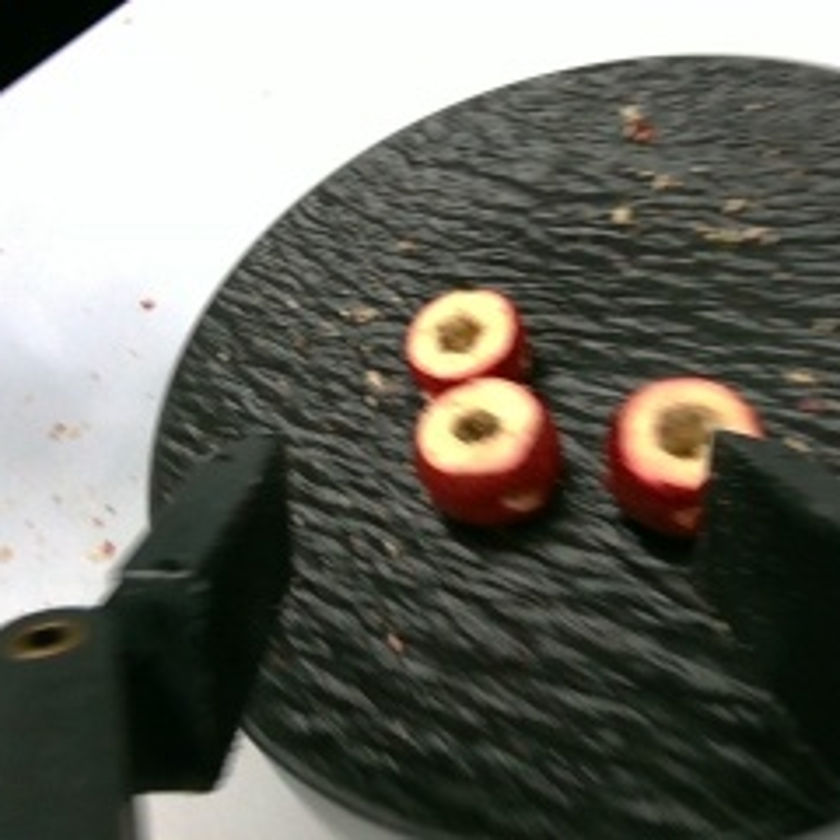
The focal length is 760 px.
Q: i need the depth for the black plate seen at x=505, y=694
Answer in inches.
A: Depth: 5.4 inches.
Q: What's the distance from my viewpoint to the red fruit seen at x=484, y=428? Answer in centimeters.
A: 16.2 centimeters, roughly.
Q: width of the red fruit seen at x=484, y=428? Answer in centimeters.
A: 2.9 centimeters or so.
